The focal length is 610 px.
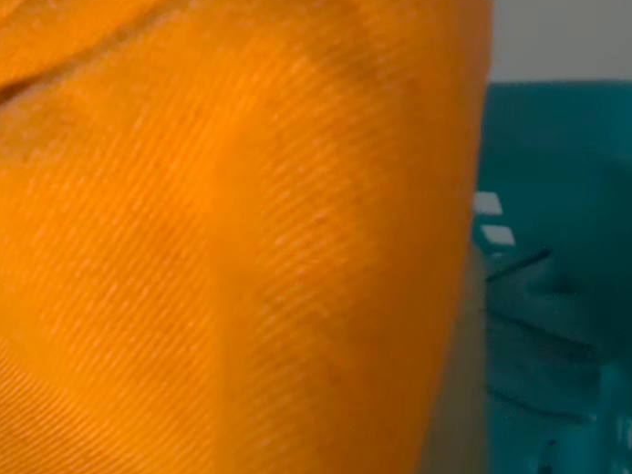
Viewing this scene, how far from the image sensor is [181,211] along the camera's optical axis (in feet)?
0.290

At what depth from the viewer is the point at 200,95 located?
0.261 ft

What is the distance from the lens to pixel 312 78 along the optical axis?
0.234 feet

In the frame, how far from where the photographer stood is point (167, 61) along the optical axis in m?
0.082

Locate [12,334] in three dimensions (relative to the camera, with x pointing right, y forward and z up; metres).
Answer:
(-0.063, 0.124, -0.019)

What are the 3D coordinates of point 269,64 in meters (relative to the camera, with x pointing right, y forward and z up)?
(-0.006, 0.073, 0.019)

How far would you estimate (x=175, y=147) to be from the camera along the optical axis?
0.084m

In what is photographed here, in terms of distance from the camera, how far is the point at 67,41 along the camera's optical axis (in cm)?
11.0

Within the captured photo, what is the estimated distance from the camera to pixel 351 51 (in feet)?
0.236

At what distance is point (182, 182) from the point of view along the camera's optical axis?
0.086 m

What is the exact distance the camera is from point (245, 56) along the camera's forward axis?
0.075 meters
